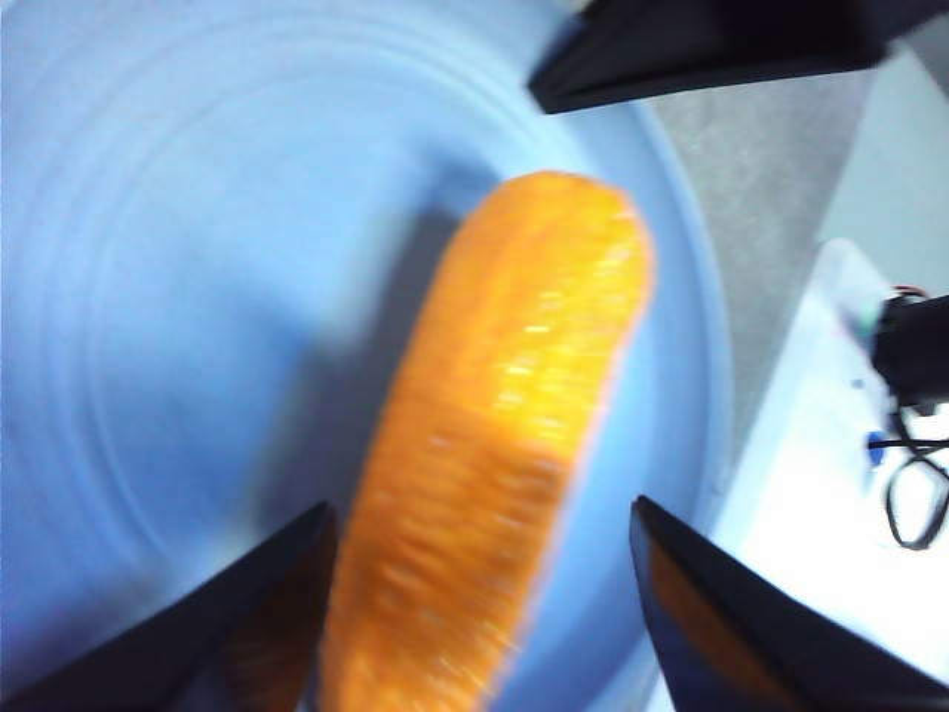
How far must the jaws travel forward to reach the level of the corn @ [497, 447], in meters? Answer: 0.048 meters
